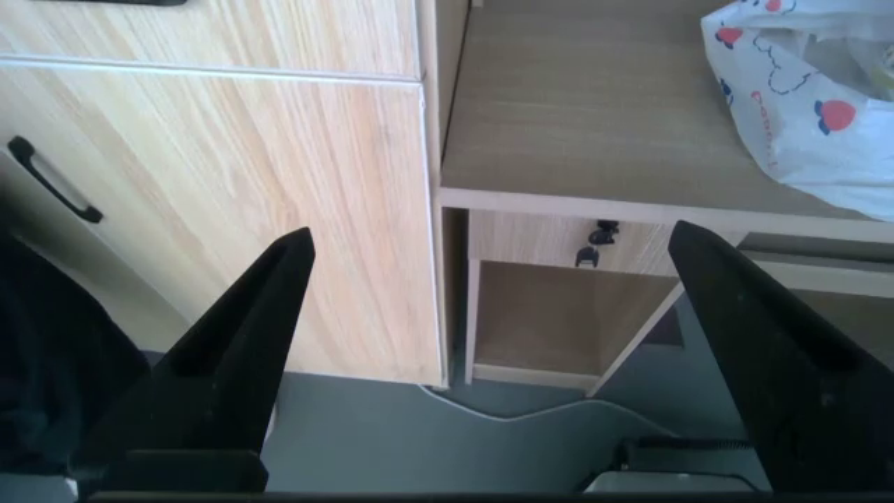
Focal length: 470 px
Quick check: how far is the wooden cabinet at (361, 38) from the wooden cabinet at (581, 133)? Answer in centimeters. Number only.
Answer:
26
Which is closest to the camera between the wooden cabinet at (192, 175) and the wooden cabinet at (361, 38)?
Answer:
wooden cabinet at (361, 38)
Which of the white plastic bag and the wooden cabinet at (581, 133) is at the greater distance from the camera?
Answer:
wooden cabinet
